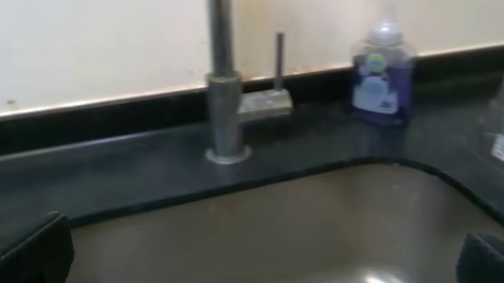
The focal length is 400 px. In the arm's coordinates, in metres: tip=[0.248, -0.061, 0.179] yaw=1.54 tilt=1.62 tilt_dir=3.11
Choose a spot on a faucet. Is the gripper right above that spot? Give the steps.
Faucet: at (219, 27)
Going straight down, the gripper lands: below the picture
Error right in the picture ≈ -0.053 m
Error up in the picture ≈ 0.312 m
Picture right, in the arm's axes = (cos(yaw), sin(yaw)) = (cos(1.54), sin(1.54)) = (0.031, 1.000)
Picture up, in the arm's axes = (-sin(yaw), cos(yaw)) = (-1.000, 0.031)
Move = error right × picture right + error up × picture up = -0.053 × (0.031, 1.000) + 0.312 × (-1.000, 0.031) = (-0.314, -0.043) m
Goal = tip + move = (0.248, -0.061) + (-0.314, -0.043) = (-0.066, -0.104) m
Length of the move = √((-0.314)² + (-0.043)²) = 0.317 m
Lined up (within 0.02 m)? 0.317 ≥ 0.02, so no
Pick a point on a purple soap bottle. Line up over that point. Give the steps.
Purple soap bottle: at (382, 77)
Going straight down, the gripper lands: below the picture
Error right in the picture ≈ 0.131 m
Error up in the picture ≈ 0.396 m
Picture right, in the arm's axes = (cos(yaw), sin(yaw)) = (cos(1.54), sin(1.54)) = (0.031, 1.000)
Picture up, in the arm's axes = (-sin(yaw), cos(yaw)) = (-1.000, 0.031)
Move = error right × picture right + error up × picture up = 0.131 × (0.031, 1.000) + 0.396 × (-1.000, 0.031) = (-0.392, 0.143) m
Goal = tip + move = (0.248, -0.061) + (-0.392, 0.143) = (-0.144, 0.082) m
Length of the move = √((-0.392)² + 0.143²) = 0.417 m
Lined up before moving (within 0.02 m)? 0.417 ≥ 0.02, so no
